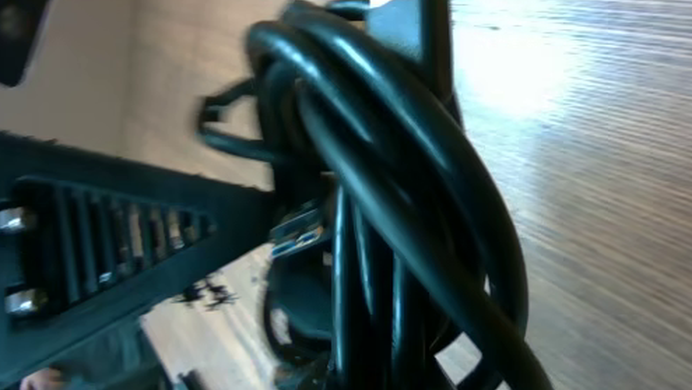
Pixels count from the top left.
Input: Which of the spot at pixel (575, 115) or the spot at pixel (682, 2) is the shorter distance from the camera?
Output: The spot at pixel (682, 2).
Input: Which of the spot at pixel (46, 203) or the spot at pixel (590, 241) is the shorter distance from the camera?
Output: The spot at pixel (46, 203).
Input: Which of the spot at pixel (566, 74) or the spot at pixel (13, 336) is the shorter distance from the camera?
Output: The spot at pixel (13, 336).
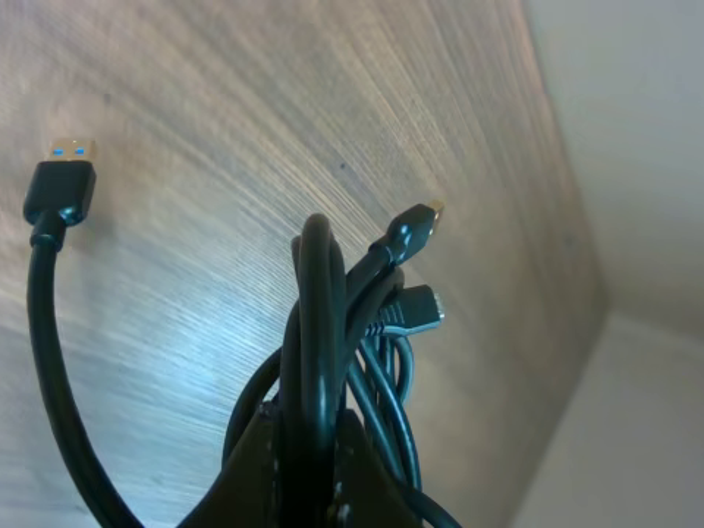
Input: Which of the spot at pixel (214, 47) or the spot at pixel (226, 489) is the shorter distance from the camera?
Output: The spot at pixel (226, 489).
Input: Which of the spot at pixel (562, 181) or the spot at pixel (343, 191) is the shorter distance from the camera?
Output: The spot at pixel (343, 191).
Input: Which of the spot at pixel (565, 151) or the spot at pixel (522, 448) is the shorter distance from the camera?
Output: The spot at pixel (565, 151).
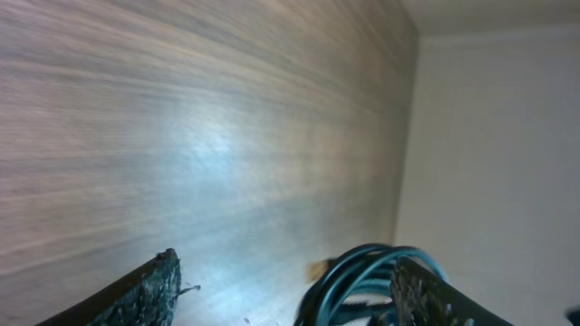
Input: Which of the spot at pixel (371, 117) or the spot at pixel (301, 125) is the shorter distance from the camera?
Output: The spot at pixel (301, 125).
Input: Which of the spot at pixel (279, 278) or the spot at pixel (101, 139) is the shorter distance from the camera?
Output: The spot at pixel (101, 139).
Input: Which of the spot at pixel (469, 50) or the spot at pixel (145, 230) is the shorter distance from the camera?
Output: The spot at pixel (145, 230).
